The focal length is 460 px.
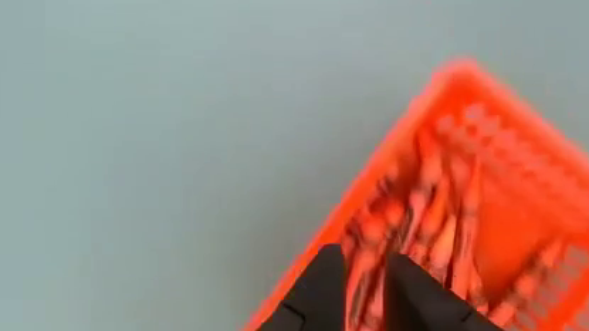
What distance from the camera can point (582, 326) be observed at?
0.577ft

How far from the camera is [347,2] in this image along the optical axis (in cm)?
19.5

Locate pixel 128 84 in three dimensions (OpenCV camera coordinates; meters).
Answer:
(-0.071, -0.034, 0.204)

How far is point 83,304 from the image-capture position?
0.213 metres

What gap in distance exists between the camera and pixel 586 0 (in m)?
0.189

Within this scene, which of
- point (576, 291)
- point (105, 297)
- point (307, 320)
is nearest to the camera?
point (307, 320)

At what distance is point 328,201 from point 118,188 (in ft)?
0.304

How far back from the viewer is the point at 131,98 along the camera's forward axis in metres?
0.204

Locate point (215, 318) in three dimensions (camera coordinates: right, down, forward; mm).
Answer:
(-36, 70, 209)

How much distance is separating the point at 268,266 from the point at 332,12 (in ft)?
0.372

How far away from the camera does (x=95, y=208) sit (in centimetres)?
20.9

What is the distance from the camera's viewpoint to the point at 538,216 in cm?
19.5

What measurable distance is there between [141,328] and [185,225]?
0.053 metres

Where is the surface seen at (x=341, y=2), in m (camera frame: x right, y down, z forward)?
(0.020, -0.068, 0.196)

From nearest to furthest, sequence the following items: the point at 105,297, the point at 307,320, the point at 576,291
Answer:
the point at 307,320
the point at 576,291
the point at 105,297

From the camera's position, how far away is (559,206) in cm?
18.6

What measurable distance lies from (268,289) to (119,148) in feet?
0.296

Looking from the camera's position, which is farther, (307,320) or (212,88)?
(212,88)

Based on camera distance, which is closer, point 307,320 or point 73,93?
point 307,320

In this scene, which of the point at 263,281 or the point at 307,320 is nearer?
the point at 307,320

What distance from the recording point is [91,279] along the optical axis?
0.693ft

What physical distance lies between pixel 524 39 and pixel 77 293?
0.746 feet

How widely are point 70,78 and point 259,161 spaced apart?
0.288 ft
